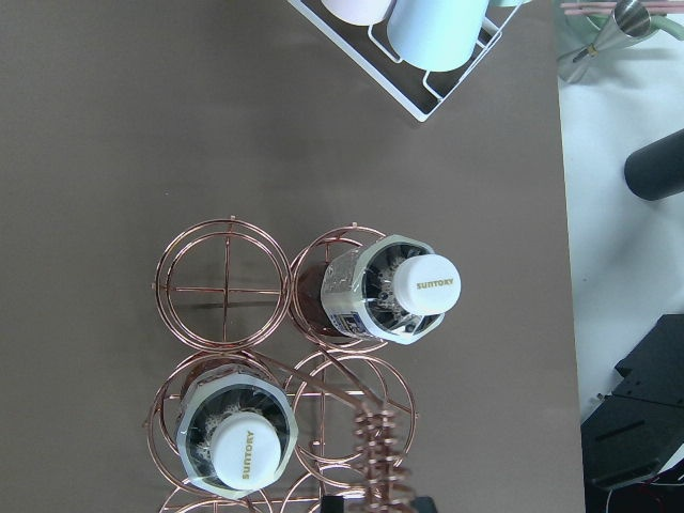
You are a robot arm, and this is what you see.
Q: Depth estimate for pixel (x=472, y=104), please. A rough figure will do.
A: 0.51 meters
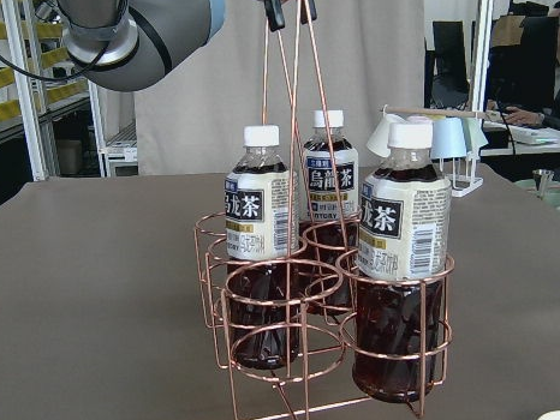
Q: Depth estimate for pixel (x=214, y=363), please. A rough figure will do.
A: 0.63 meters
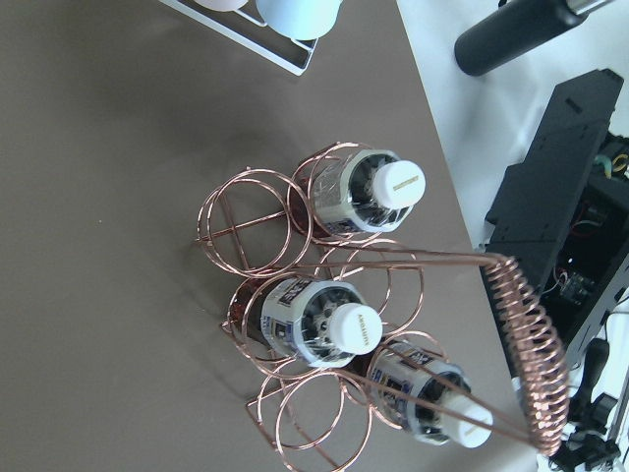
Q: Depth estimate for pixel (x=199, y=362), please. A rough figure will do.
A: 0.45 meters
